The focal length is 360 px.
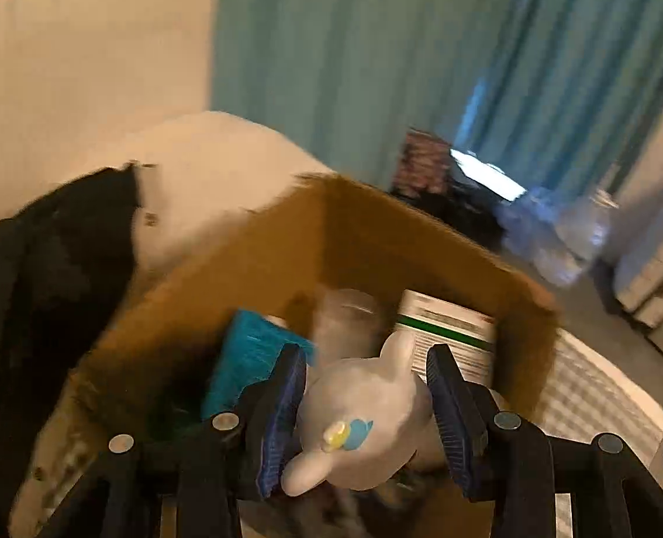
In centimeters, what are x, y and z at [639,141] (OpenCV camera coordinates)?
(152.0, -64.3, 121.7)

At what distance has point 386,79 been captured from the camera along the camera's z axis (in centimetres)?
103.1

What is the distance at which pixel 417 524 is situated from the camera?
0.228 m

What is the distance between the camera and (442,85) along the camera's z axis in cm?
138.5

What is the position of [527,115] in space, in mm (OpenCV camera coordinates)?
(1052, -842, 1618)

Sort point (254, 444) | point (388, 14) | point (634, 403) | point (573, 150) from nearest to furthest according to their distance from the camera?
1. point (254, 444)
2. point (634, 403)
3. point (388, 14)
4. point (573, 150)

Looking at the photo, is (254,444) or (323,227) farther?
(323,227)

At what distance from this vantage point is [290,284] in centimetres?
33.6

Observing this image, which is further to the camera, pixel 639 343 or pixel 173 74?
pixel 639 343

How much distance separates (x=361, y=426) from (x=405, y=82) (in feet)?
4.169

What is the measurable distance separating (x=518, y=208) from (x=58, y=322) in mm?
1597

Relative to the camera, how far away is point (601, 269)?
1.545 metres

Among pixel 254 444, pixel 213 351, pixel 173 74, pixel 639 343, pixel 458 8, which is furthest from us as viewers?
pixel 639 343

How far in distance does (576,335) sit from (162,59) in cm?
161.3

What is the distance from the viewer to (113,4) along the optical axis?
0.325 meters

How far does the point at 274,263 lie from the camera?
294mm

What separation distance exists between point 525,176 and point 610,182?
1.695 ft

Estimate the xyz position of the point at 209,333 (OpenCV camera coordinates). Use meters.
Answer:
(-0.091, 0.048, 0.256)

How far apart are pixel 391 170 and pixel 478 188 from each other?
1.670 ft

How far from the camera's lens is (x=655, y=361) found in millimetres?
1175

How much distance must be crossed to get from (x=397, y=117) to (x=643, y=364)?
5.193 ft

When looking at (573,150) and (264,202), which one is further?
(573,150)

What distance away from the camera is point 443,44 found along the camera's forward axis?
3.768 ft
